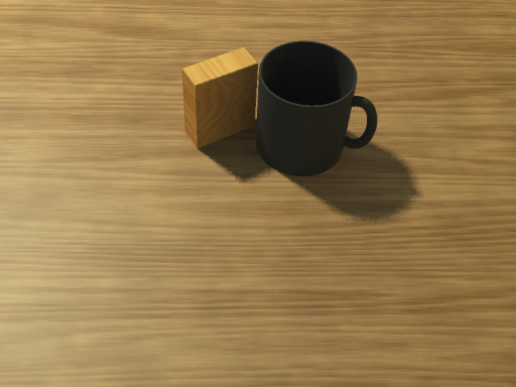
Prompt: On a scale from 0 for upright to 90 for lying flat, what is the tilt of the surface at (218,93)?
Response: 0°

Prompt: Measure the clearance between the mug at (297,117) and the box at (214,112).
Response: 0.6 centimetres

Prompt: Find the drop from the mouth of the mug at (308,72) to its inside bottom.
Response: 9.0 centimetres

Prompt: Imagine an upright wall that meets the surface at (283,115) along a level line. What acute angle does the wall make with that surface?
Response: 0°

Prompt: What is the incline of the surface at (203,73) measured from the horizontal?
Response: 0°

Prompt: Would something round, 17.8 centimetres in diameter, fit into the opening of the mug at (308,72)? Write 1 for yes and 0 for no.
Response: 0

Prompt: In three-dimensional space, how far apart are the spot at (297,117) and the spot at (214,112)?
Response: 9.7 centimetres

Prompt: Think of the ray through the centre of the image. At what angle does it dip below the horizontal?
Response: 51°

